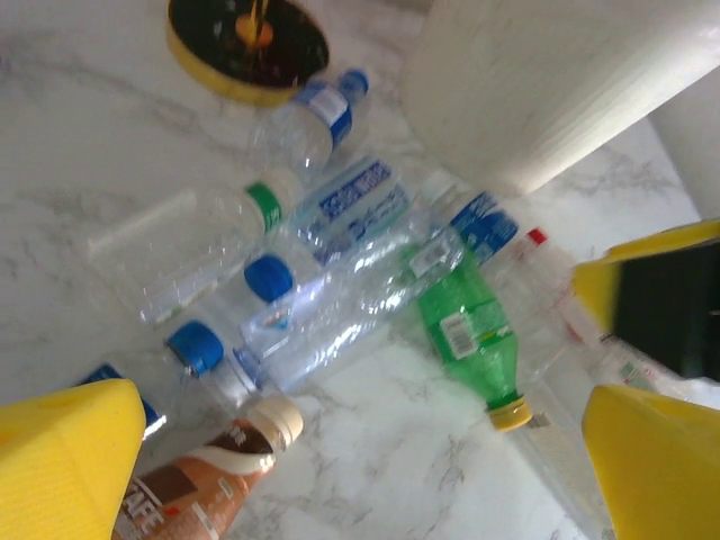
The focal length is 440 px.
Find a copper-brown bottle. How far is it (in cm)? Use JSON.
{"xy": [214, 473], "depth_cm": 23.0}
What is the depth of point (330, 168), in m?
0.406
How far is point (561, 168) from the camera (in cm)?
45.7
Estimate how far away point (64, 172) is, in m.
0.311
